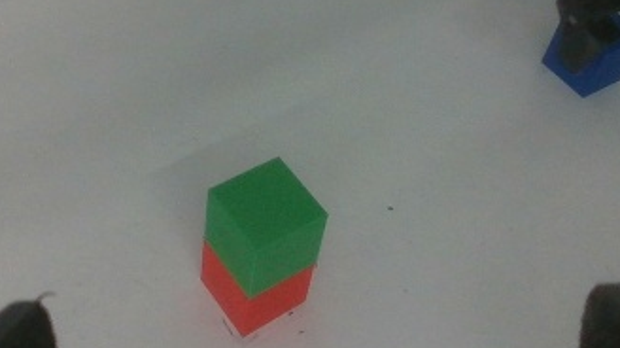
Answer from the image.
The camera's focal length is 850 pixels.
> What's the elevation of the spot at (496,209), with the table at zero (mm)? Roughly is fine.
0 mm
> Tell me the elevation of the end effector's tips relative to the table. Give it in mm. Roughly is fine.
379 mm
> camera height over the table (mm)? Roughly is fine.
488 mm
